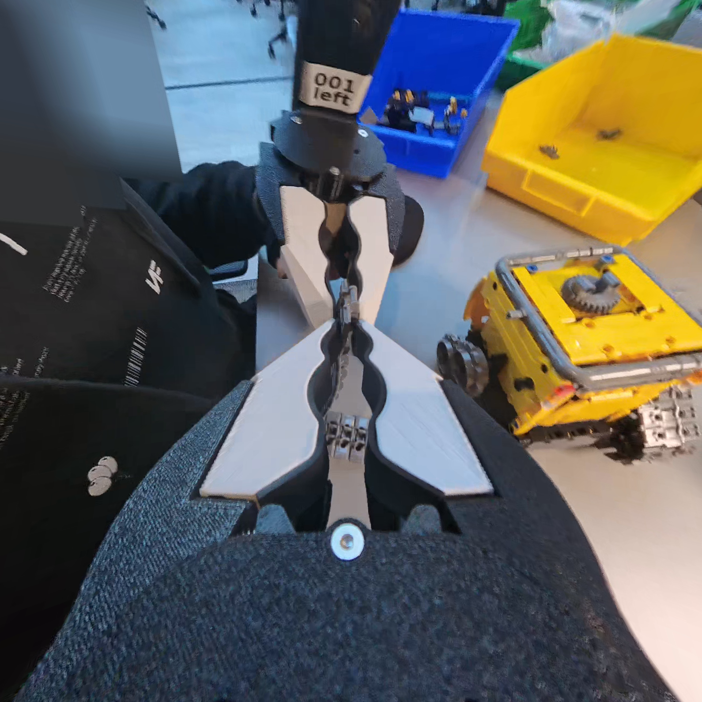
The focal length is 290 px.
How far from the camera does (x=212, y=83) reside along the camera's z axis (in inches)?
91.80

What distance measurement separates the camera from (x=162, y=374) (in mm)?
203

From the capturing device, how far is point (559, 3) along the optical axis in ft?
1.645

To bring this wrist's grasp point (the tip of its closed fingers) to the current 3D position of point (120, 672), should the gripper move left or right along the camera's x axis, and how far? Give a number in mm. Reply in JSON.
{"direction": "left", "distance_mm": 30}

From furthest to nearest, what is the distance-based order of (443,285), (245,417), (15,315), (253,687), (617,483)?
(443,285), (617,483), (15,315), (245,417), (253,687)

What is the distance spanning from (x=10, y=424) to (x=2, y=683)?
12.9 cm

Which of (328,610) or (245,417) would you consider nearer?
(328,610)

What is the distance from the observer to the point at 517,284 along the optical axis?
180 mm

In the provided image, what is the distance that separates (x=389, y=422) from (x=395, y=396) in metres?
0.011

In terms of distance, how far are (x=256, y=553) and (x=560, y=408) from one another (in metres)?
0.196

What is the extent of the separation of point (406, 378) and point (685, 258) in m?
0.456

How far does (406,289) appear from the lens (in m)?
0.326

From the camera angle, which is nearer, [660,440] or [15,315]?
[15,315]

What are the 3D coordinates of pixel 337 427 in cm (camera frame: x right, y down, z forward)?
(-0.9, 5.1, 19.7)

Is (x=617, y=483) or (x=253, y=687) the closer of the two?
(x=253, y=687)

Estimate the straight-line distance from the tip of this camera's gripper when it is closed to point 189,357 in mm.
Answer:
146

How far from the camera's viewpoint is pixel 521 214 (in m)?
0.387

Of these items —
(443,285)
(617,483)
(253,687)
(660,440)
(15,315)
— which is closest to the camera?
(253,687)

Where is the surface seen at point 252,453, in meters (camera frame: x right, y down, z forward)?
(-0.024, 0.025, 0.071)

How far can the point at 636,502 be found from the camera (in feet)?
0.713

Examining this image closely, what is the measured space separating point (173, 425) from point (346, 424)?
0.368 ft

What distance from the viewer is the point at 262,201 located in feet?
0.543

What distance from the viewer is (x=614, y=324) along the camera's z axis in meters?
0.158

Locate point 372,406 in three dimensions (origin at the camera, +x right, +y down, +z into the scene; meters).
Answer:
(0.008, 0.021, 0.111)

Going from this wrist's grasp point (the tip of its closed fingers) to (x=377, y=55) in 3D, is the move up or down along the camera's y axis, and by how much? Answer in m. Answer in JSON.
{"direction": "up", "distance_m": 0.141}

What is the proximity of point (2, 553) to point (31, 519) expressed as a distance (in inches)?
0.53

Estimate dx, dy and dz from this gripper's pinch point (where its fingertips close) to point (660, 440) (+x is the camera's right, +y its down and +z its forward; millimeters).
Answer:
(207, 74, 44)
